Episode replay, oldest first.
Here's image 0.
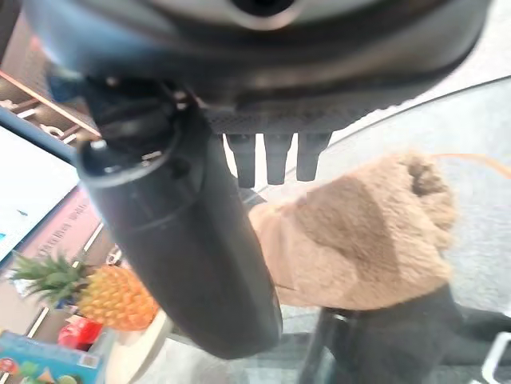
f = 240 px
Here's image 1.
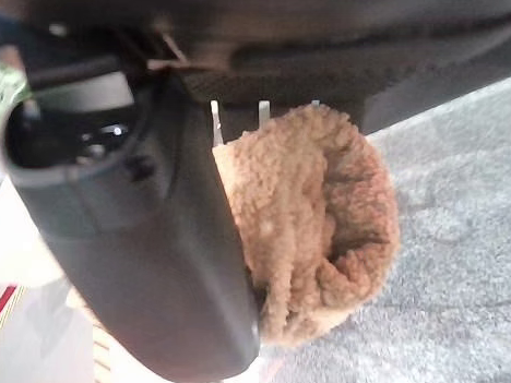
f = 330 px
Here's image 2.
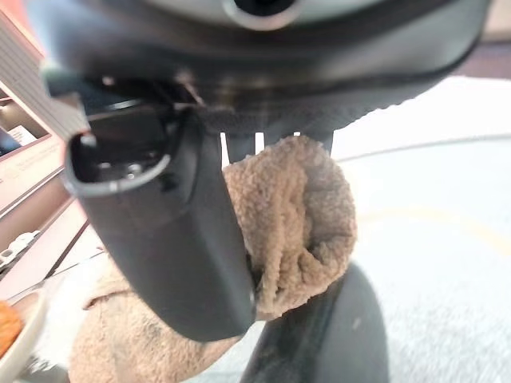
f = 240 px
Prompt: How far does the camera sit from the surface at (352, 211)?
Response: Close to 3.4 inches.

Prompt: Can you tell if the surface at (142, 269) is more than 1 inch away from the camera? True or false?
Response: true

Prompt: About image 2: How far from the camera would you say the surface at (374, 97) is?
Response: 2.4 inches or so.

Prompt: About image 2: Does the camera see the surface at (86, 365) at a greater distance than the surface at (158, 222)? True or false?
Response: true

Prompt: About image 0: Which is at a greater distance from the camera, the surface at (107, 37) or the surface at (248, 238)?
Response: That's the surface at (248, 238).

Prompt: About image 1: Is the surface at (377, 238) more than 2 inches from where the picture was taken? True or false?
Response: true

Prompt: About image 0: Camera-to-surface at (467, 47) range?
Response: Its depth is about 1.8 inches.

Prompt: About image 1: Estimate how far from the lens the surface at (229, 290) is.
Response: I'd say 3.0 inches.

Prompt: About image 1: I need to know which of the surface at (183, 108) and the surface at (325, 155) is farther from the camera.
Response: The surface at (325, 155) sits farther back.

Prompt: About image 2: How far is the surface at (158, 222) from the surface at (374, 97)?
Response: Roughly 2.4 inches.

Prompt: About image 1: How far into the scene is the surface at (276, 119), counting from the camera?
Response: It's roughly 3.3 inches from the lens.

